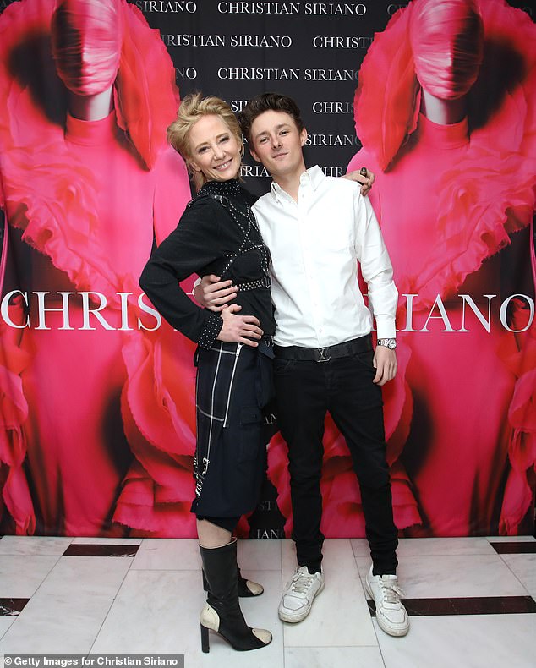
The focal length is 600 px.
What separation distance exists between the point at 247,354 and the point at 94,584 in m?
1.16

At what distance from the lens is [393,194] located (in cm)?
251

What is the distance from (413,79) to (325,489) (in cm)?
177

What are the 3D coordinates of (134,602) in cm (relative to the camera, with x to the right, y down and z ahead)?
(-48, 97, 219)

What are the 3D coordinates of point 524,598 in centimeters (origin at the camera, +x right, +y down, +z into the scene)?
(93, 96, 220)

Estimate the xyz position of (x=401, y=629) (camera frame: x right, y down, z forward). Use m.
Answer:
(0.44, 0.97, 1.98)

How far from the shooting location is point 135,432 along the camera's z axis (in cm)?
266

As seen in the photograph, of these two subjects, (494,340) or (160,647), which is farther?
(494,340)

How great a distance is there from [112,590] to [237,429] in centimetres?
94

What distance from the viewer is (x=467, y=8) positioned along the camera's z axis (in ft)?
7.91

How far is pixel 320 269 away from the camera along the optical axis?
6.88 ft

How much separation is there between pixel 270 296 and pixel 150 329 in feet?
2.63

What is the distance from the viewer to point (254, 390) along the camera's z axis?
188cm

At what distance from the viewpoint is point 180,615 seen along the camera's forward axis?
2.11 meters

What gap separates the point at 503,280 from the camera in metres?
2.57

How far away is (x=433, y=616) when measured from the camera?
2.10 m

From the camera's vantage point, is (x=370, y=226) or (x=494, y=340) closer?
(x=370, y=226)

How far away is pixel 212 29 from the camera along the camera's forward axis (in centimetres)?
246

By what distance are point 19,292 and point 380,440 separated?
5.34ft

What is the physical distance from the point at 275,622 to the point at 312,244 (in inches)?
51.5

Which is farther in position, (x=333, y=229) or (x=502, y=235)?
(x=502, y=235)
